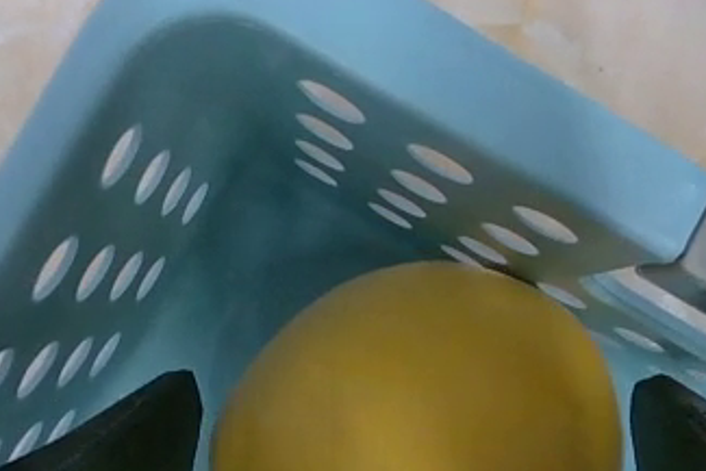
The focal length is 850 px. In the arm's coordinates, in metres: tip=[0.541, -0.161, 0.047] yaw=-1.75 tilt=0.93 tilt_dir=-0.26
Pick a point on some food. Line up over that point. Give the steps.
Food: pixel (415, 450)
Spot straight below the gripper: (416, 398)
Gap right in the image ≈ -0.003 m
Gap up in the image ≈ -0.005 m
Image right, in the arm's axes = (cos(yaw), sin(yaw)) = (cos(-1.75), sin(-1.75)) = (-0.178, -0.984)
Image up, in the arm's axes = (-sin(yaw), cos(yaw)) = (0.984, -0.178)
Move = gap right · image right + gap up · image up = -0.003 · (-0.178, -0.984) + (-0.005) · (0.984, -0.178) = (-0.004, 0.004) m
Goal = tip + move = (0.541, -0.161) + (-0.004, 0.004) = (0.537, -0.157) m
Distance to move = √((-0.004)² + 0.004²) = 0.006 m
Lined up already (within 0.02 m)? 0.006 < 0.02, so yes
